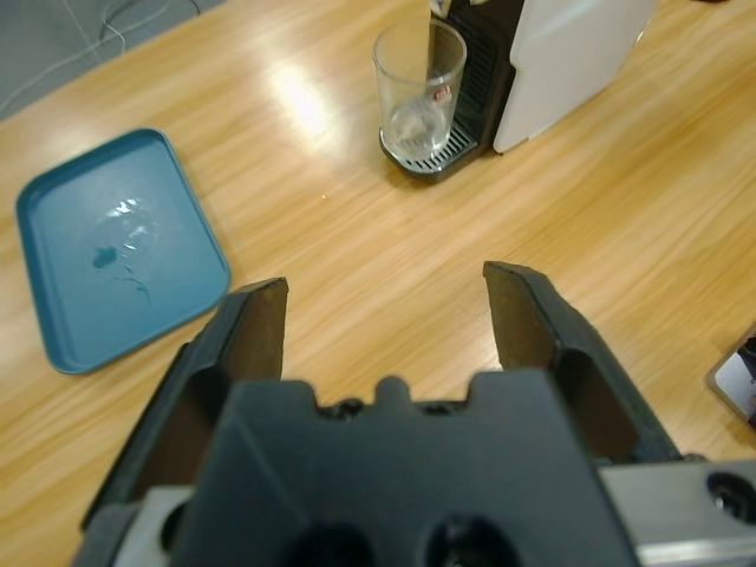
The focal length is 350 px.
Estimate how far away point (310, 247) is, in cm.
33.8
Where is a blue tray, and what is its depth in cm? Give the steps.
Pixel: (126, 262)
Opposite edges: (31, 289), (199, 208)
Size in the image = √((199 - 31)² + (289 - 208)²) = 187 px
True size ≈ 17.1 cm
Depth = focal length · true size / size in the image = 350 · 17.1 / 187 = 32.0 cm
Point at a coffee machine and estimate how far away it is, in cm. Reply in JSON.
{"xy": [541, 56], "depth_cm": 26.7}
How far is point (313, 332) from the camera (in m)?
0.310
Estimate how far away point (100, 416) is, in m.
0.291
